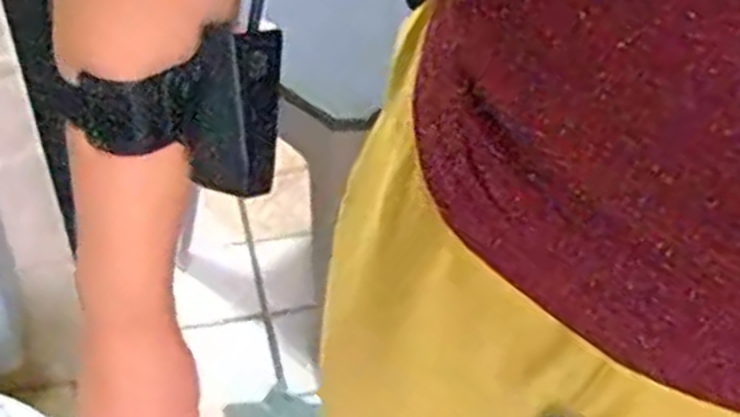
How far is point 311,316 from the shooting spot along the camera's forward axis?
1.38 meters

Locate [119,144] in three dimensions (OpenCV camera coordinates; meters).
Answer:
(-0.113, -0.029, 0.401)

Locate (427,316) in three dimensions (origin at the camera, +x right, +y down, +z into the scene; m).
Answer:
(0.025, 0.052, 0.444)

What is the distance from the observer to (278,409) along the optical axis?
1263 mm

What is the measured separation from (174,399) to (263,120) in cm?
16.4

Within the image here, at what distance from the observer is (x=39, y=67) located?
0.78 meters

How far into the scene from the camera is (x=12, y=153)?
0.94m

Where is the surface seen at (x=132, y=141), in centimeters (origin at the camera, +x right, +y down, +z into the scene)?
(-10.6, -3.0, 40.1)

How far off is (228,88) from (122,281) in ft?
0.38

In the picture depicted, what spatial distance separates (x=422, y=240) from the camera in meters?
0.42

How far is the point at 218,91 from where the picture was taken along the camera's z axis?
39.3 cm

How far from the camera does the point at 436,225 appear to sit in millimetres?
409

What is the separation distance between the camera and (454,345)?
44.0cm

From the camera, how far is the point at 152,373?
457 millimetres

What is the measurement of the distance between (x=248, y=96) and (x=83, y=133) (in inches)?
3.05
